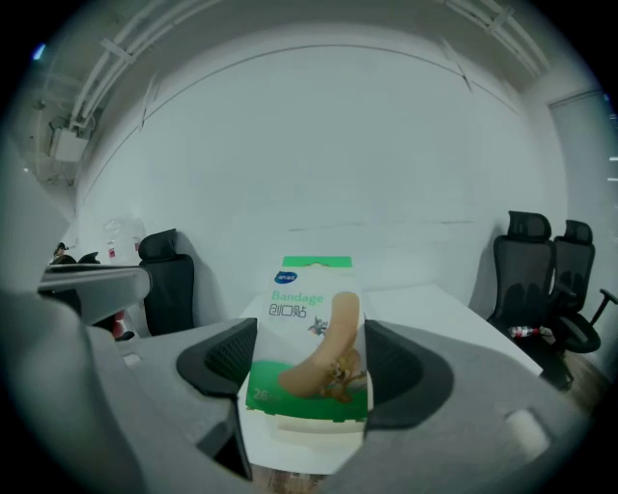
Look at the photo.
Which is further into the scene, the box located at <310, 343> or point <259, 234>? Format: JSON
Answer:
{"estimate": "point <259, 234>"}
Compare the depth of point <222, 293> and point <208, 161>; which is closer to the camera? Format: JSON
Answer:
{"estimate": "point <208, 161>"}
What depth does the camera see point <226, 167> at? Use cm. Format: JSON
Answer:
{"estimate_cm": 61.4}
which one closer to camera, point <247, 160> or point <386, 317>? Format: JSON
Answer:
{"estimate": "point <386, 317>"}
